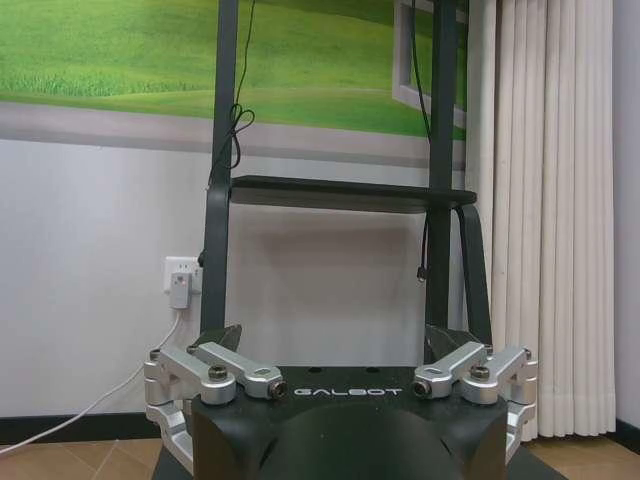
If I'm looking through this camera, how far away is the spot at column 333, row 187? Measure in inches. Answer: around 27.5in
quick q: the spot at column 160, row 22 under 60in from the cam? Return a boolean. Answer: true
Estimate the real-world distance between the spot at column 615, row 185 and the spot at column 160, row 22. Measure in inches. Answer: around 47.8in
